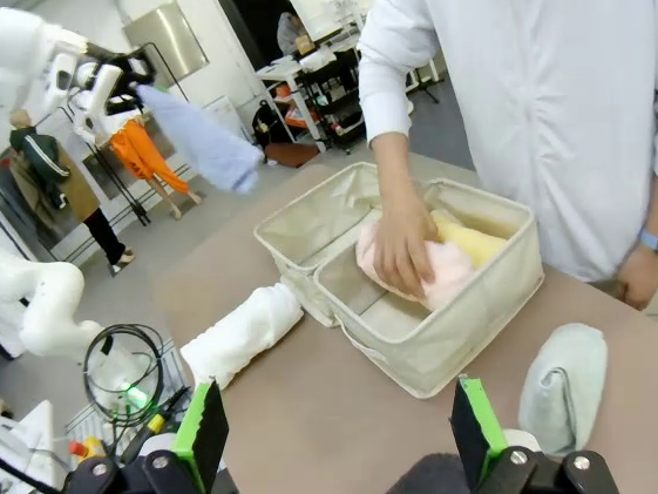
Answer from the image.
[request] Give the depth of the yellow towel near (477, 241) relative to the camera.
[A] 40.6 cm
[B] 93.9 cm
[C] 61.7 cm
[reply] C
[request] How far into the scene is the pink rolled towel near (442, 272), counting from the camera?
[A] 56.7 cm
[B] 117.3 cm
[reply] A
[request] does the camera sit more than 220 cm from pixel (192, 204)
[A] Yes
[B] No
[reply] A
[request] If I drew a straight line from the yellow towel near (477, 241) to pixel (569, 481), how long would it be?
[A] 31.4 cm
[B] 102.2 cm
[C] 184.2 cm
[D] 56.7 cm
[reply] D
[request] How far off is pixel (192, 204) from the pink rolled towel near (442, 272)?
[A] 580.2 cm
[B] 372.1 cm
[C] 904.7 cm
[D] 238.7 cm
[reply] B
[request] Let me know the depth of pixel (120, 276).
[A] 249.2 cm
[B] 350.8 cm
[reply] B
